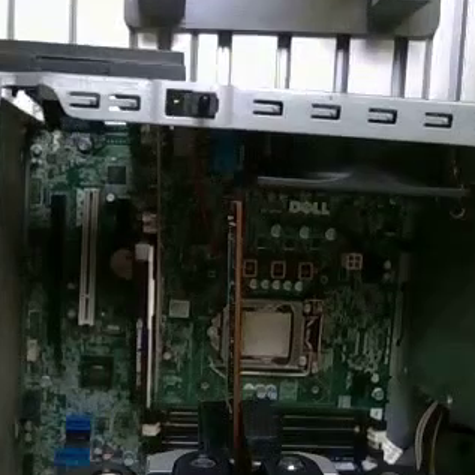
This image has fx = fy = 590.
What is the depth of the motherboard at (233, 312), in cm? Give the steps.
Real span ≈ 24.9 cm
Edges: (25, 302), (400, 321)
Apparent span = √((400 - 25)² + (321 - 302)²) = 375 px
Depth = focal length · real span / apparent span = 590 · 24.9 / 375 = 39.2 cm
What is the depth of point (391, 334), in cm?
40.0
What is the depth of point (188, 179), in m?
0.382
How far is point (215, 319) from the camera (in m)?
0.388
